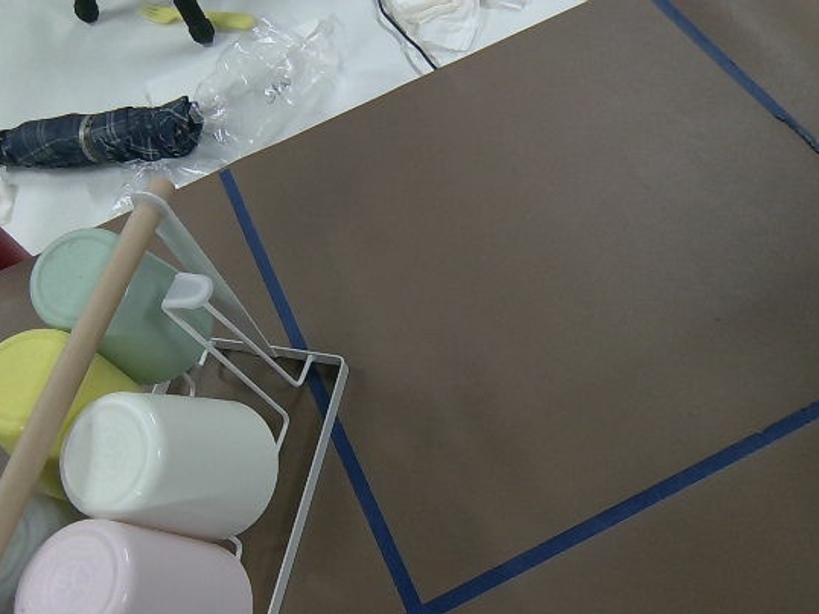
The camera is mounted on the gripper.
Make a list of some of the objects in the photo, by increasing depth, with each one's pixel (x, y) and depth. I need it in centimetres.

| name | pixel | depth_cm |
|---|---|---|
| white cup | [189, 466] | 32.0 |
| green cup | [140, 338] | 36.7 |
| clear plastic bag | [267, 79] | 75.1 |

